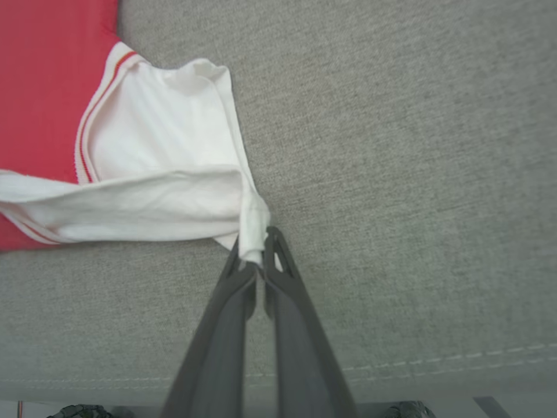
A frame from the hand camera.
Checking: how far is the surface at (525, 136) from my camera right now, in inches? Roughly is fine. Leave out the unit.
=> 4
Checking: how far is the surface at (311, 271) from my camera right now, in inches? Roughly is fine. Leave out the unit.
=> 4
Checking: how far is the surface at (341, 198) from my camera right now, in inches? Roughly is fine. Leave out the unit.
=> 4
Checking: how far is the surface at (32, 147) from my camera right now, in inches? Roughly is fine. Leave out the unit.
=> 6
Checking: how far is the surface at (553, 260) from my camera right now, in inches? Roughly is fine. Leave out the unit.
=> 4
